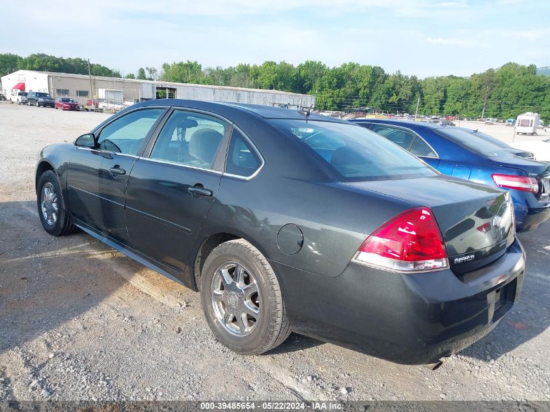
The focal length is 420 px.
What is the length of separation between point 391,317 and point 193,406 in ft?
3.84

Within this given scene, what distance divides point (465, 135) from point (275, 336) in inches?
197

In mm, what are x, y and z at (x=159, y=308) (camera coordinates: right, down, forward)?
(-927, 823, 3393)

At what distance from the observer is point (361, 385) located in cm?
260

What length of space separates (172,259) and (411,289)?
6.03 ft

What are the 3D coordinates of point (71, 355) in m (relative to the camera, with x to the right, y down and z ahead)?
(-1.29, 0.95, 2.69)

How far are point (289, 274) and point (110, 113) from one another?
46.3 m

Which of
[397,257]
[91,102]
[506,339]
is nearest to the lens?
[397,257]

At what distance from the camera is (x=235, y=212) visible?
2693 mm

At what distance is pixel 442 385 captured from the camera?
2.66 m

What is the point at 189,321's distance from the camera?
3.23m

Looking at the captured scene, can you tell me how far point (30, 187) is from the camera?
7406 mm

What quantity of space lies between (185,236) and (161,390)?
1.04 meters

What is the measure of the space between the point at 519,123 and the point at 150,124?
153 ft

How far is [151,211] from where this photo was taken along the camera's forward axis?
3.28 metres

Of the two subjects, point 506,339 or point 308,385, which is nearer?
point 308,385

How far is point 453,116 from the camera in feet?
228

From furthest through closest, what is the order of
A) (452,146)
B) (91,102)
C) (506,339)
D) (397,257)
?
(91,102)
(452,146)
(506,339)
(397,257)

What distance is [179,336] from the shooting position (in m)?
3.01

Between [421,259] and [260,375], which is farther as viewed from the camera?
[260,375]

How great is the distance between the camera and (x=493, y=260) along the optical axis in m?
2.58

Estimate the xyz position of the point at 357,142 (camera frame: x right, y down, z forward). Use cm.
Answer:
(64, -50, 329)

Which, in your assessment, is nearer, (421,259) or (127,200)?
(421,259)
